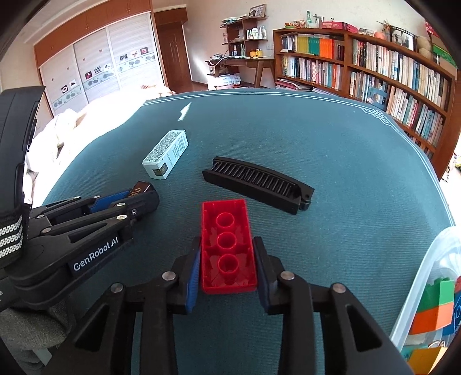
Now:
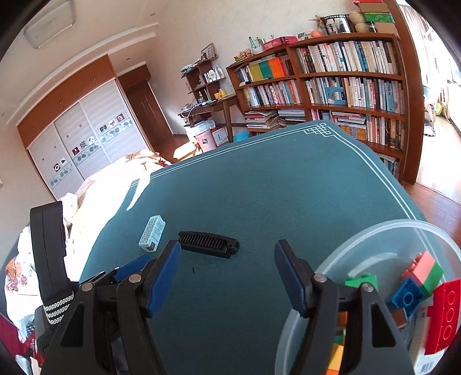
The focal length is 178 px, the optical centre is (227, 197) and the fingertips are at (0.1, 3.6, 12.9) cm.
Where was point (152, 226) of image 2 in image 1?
[171, 141]
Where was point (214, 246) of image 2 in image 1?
[277, 190]
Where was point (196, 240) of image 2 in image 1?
[245, 174]
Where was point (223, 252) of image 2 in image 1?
[292, 203]
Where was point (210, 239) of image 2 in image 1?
[271, 179]
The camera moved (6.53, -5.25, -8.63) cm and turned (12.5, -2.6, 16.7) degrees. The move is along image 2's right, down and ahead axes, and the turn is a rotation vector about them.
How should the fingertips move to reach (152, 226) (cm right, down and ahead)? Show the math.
Same point in image 1: (171, 141)
Lens distortion: too large to triangulate
Depth ≈ 28.7 cm
Right of the camera ≈ -13.0 cm
Down from the camera ≈ 5.0 cm
From the fingertips = (right, down, depth) - fingertips = (-13.0, 5.0, 28.7) - (0.1, 3.6, 12.9) = (-13.1, 1.4, 15.8) cm
If I closed now, would that point be between the fingertips? no
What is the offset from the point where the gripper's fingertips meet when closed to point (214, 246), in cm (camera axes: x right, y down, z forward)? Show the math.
Same point in image 1: (277, 190)
Lens distortion: small
Corrected for the turn = (277, 190) rotated by (-12.5, 2.6, -16.7) degrees = (288, 213)
Parallax in x = 288 - 214 = 74 px
Pixels from centre = 288 - 227 = 61 px
Depth = (focal length × move right - pixels from centre × move ahead) / parallax = (178 × 6.53 - 61 × (-8.63)) / 74 = (1162.34 - (-526.43)) / 74 = 1688.77 / 74 = 22.8 cm
Right of the camera ≈ -1.7 cm
Down from the camera ≈ 6.5 cm
From the fingertips = (right, down, depth) - fingertips = (-1.7, 6.5, 22.8) - (0.1, 3.6, 12.9) = (-1.8, 2.9, 9.9) cm
If I closed now, would that point be between the fingertips? no
